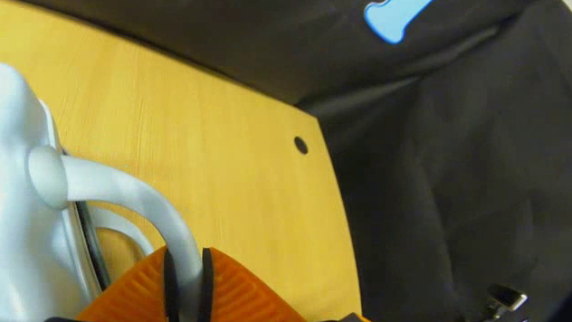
Operator: Tell me if pixel 327,4 is farther away than pixel 259,101.
Robot: no
Operator: Who is nearer to the camera, pixel 57,20 or pixel 328,250? Tell me briefly.
Robot: Closer: pixel 57,20
Operator: When you look at this picture and think about how far things are from the camera, which would you say is nearer, pixel 176,116 or pixel 352,88? Answer in a sentence.
Robot: It looks like pixel 176,116 is nearer.
Operator: i need the depth for pixel 90,66
Answer in a sentence.
Robot: I'd estimate 35.8 cm.
